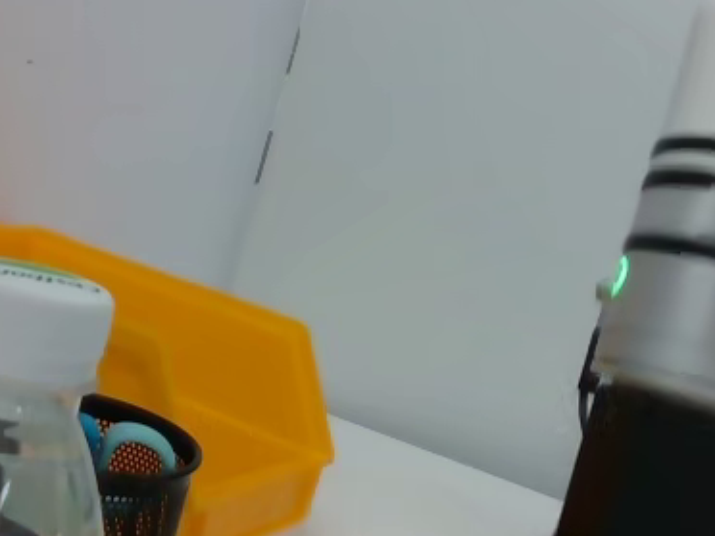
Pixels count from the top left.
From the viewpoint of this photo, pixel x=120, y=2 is 0.694 m away.
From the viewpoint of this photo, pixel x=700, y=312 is 0.383 m away.
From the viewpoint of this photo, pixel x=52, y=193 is 0.689 m away.
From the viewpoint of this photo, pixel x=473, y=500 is 0.800 m away.
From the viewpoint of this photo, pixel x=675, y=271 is 0.389 m away.
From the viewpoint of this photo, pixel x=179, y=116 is 0.802 m away.
